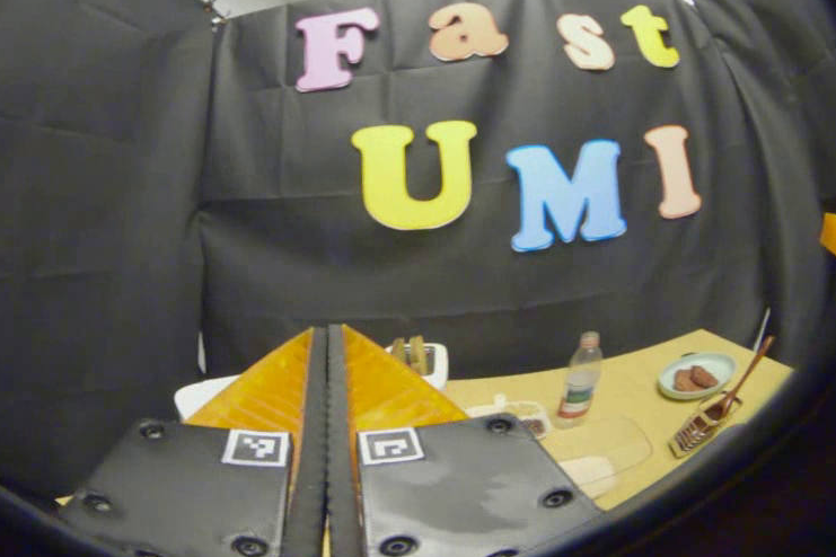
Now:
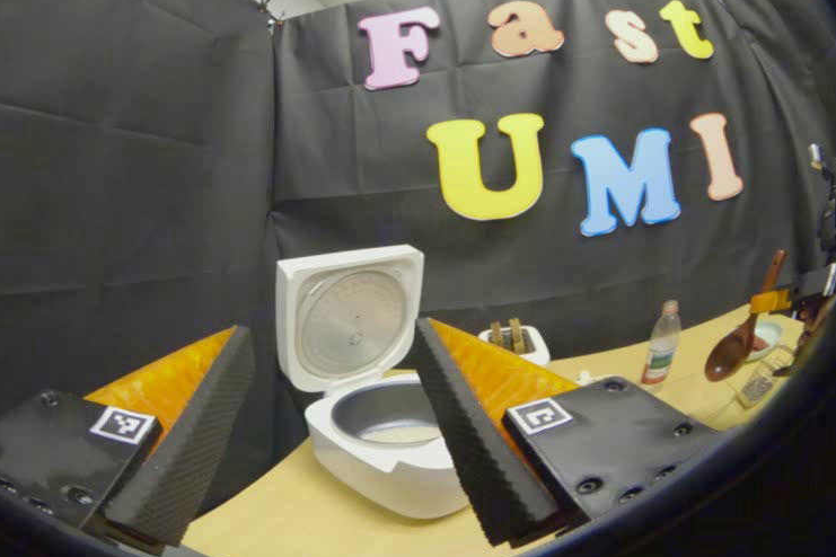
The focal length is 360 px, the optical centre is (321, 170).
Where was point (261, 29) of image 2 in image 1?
[204, 28]
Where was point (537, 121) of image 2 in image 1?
[469, 128]
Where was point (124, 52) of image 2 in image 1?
[56, 53]
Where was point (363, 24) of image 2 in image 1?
[301, 24]
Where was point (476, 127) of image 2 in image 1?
[404, 134]
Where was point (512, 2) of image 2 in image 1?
[457, 4]
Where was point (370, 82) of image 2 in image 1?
[301, 84]
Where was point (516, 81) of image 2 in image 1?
[451, 87]
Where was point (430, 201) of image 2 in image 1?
[352, 207]
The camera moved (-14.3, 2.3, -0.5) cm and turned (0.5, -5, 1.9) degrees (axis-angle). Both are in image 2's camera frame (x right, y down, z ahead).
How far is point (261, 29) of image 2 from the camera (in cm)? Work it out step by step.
Match in image 1: (204, 28)
Lens distortion: too large to triangulate
Estimated depth ≈ 142.3 cm
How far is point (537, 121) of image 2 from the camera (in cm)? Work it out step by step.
Match in image 1: (469, 128)
Lens distortion: too large to triangulate
Estimated depth ≈ 93.2 cm
